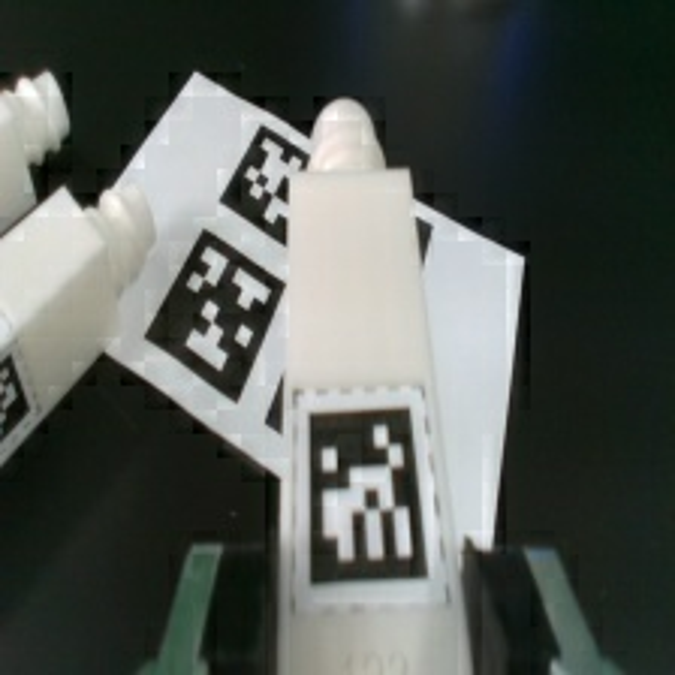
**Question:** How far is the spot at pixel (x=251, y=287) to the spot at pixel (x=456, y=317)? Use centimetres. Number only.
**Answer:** 10.4

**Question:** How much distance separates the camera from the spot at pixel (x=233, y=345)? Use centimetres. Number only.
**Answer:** 22.1

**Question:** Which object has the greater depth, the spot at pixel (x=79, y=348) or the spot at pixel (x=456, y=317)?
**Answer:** spot at pixel (x=456, y=317)

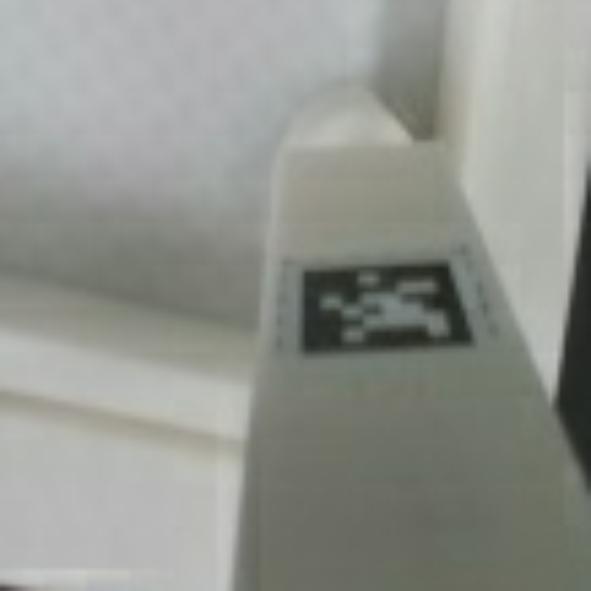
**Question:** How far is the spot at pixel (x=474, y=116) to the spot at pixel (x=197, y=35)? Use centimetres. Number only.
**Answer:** 6.2

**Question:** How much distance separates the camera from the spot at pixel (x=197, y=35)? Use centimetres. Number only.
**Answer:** 19.2

